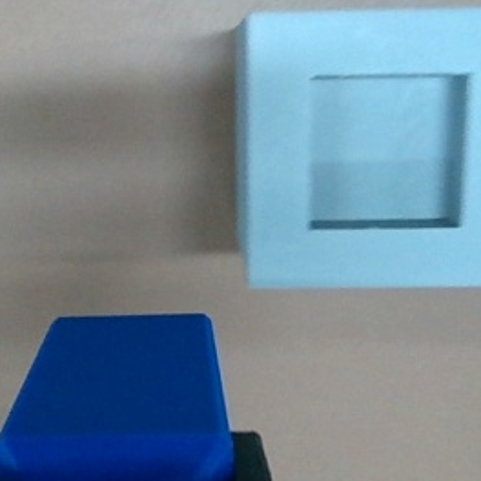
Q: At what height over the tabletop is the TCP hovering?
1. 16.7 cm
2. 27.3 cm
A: 1.
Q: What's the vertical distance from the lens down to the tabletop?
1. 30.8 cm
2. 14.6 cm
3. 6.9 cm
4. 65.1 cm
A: 1.
